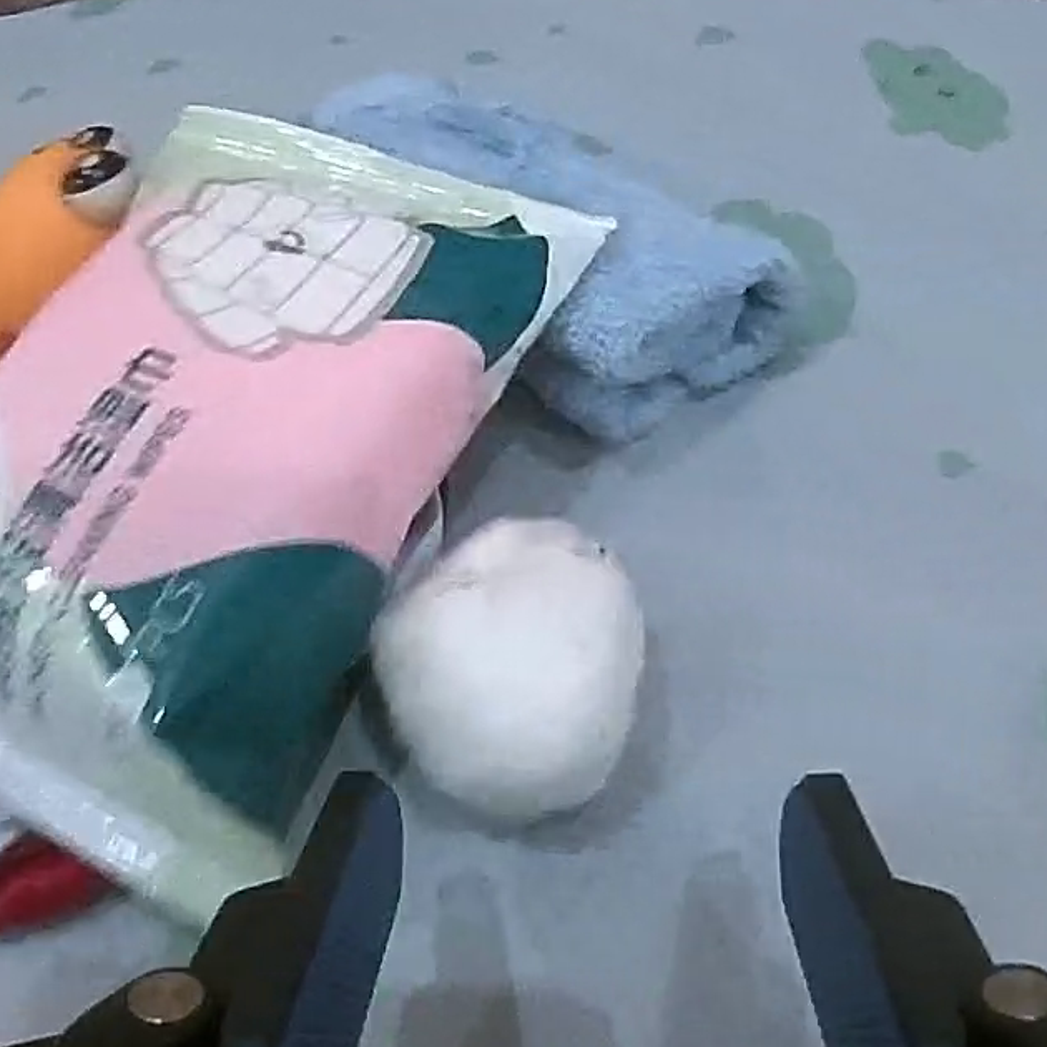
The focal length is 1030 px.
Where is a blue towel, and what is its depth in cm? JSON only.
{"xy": [682, 306], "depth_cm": 18.1}
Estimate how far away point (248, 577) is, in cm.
13.0
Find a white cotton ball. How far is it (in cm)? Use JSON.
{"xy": [507, 658], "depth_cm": 13.7}
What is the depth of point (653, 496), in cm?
19.4
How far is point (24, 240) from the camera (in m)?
0.178
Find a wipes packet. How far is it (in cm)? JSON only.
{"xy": [110, 605], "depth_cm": 12.2}
